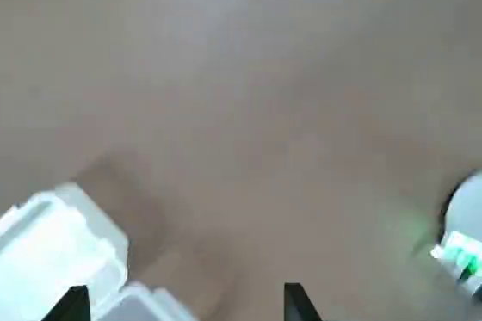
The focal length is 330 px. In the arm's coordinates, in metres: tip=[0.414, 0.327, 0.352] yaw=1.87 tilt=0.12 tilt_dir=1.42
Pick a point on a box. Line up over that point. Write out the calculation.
Box: at (21, 267)
Where the gripper would land: (177, 168)
Offset right in the image ≈ -0.233 m
Offset up in the image ≈ -0.139 m
Image right, in the arm's axes = (cos(yaw), sin(yaw)) = (cos(1.87), sin(1.87)) = (-0.295, 0.956)
Image up, in the arm's axes = (-sin(yaw), cos(yaw)) = (-0.956, -0.295)
Move = offset right × image right + offset up × image up = -0.233 × (-0.295, 0.956) + (-0.139) × (-0.956, -0.295) = (0.202, -0.182) m
Target = tip + move = (0.414, 0.327) + (0.202, -0.182) = (0.616, 0.145) m
Distance to move = √(0.202² + (-0.182)²) = 0.272 m
Already lined up (within 0.02 m)? 0.272 ≥ 0.02, so no
